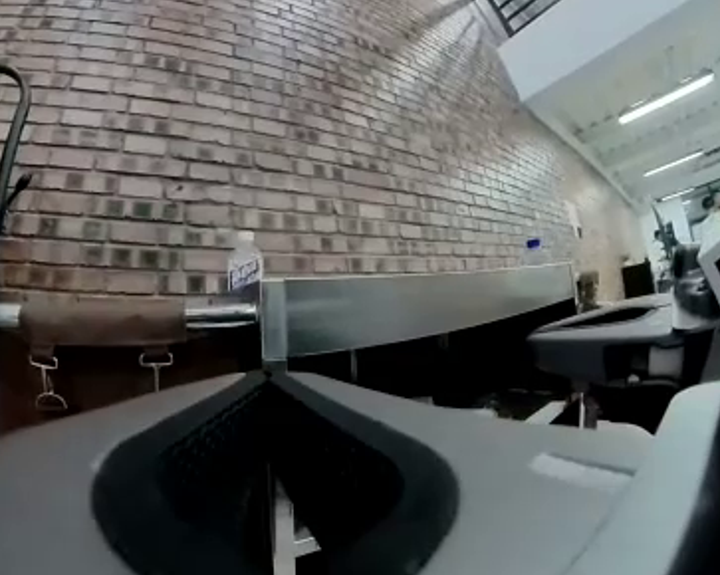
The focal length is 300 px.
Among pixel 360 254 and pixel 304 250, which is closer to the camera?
pixel 304 250

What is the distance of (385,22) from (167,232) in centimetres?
161.2

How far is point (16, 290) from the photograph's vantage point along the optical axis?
14.82 inches

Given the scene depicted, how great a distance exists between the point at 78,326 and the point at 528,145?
272.2cm

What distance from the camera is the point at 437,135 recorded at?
1.335 m

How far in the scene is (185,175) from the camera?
24.76 inches

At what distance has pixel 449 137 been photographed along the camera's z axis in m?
1.404

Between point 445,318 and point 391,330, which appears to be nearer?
point 391,330

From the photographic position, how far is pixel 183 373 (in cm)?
25.5

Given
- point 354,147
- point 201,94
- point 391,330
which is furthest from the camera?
point 354,147

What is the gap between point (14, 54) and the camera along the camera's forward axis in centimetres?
29.1

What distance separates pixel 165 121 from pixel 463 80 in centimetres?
182.5

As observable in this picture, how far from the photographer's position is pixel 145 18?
0.535 meters

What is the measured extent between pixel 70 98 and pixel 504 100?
2657mm

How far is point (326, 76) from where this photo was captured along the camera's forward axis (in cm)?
95.9

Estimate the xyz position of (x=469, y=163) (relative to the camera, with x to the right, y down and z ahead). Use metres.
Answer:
(0.581, -0.603, 1.474)

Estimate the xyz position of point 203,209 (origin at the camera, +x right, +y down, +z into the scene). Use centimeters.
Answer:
(-38.6, -19.1, 65.6)

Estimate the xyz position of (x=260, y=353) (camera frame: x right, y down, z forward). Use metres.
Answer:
(-0.090, 0.065, 0.274)

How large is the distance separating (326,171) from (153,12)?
81.4cm

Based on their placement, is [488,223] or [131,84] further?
[488,223]

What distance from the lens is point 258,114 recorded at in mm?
771

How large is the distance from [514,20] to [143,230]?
3893mm

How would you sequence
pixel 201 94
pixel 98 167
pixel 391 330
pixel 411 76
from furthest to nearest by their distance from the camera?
pixel 411 76, pixel 201 94, pixel 98 167, pixel 391 330
